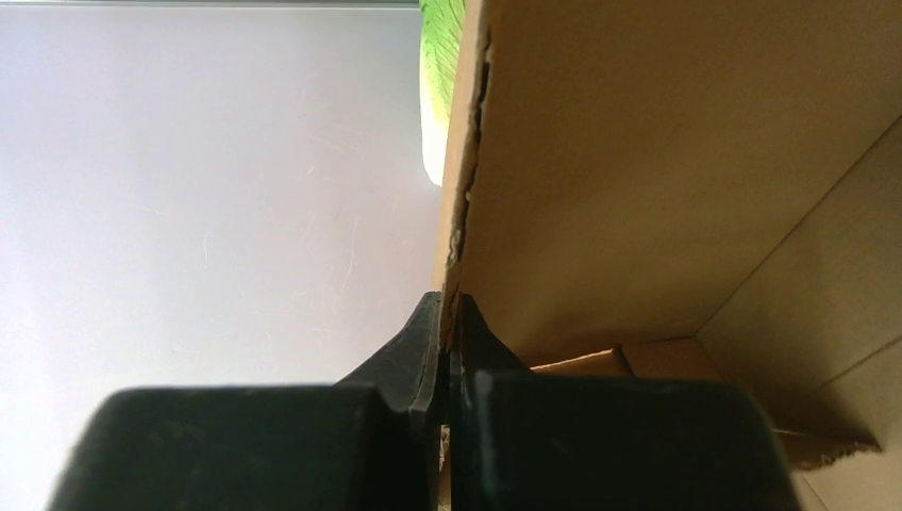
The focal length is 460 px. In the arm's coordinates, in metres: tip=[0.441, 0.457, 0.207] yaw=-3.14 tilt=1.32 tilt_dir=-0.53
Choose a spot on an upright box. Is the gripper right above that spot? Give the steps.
Upright box: at (660, 160)
Where the gripper would land: (836, 249)
Error right in the picture: about -0.009 m
Error up in the picture: about 0.042 m
Picture right, in the arm's axes = (cos(yaw), sin(yaw)) = (cos(-3.14), sin(-3.14)) = (-1.000, -0.002)
Picture up, in the arm's axes = (-sin(yaw), cos(yaw)) = (0.002, -1.000)
Move = error right * picture right + error up * picture up = -0.009 * (-1.000, -0.002) + 0.042 * (0.002, -1.000) = (0.009, -0.042) m
Goal = tip + move = (0.441, 0.457) + (0.009, -0.042) = (0.450, 0.415) m
Distance to move = sqrt(0.009^2 + (-0.042)^2) = 0.043 m
Lined up (within 0.02 m)? 0.043 >= 0.02, so no
